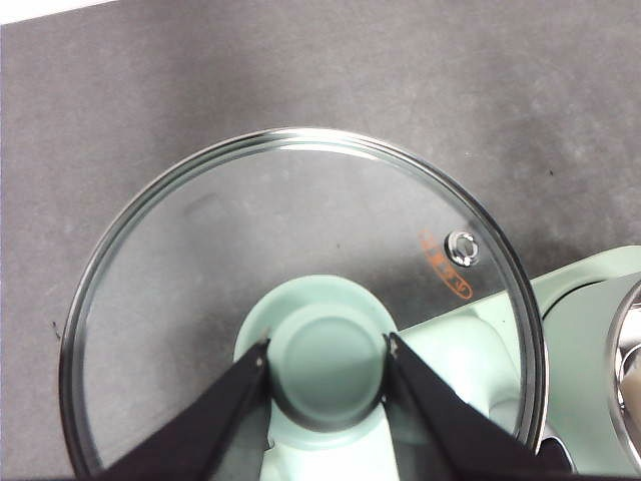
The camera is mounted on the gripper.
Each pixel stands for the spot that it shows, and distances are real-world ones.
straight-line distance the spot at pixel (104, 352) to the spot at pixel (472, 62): 43.1 cm
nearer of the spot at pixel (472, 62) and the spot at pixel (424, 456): the spot at pixel (424, 456)
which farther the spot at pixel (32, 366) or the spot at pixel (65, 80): the spot at pixel (65, 80)
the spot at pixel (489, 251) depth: 17.9 cm
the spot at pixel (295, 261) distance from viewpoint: 39.3 cm
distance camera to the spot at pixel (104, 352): 35.6 cm
